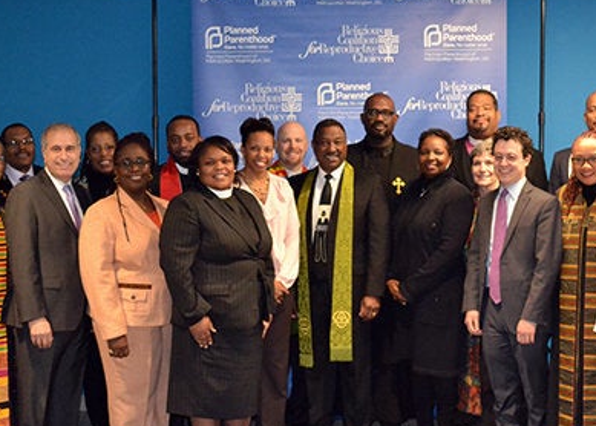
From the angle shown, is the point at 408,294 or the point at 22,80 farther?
the point at 22,80

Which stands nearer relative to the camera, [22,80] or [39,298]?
[39,298]

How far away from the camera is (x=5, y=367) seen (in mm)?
3864

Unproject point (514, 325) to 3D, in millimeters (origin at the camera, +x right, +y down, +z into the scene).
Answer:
(995, 519, 3873)

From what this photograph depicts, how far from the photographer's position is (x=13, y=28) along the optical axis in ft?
19.3

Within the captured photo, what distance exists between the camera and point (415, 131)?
5.60m

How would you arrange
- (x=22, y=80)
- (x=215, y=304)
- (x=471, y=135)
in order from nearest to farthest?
(x=215, y=304) < (x=471, y=135) < (x=22, y=80)

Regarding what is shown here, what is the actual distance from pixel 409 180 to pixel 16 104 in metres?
2.94

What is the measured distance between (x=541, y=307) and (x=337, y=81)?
2.41m

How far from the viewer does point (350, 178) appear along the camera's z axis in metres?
4.27

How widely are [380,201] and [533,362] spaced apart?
1.07 metres

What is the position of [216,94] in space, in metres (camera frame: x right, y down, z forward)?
(-0.53, -0.78, 5.66)

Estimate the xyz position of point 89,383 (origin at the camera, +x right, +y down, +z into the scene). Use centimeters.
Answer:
(-105, 86, 435)

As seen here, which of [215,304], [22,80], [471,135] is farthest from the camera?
[22,80]

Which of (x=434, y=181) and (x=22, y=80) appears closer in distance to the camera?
(x=434, y=181)

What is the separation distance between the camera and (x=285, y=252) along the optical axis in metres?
4.08

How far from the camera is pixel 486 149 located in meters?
4.12

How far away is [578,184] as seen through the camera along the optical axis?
3.87 m

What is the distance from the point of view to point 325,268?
4.21 m

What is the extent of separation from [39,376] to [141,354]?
1.55 feet

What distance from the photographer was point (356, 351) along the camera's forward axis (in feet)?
13.8

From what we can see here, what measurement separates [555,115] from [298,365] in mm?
2561

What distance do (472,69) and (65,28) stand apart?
274 cm
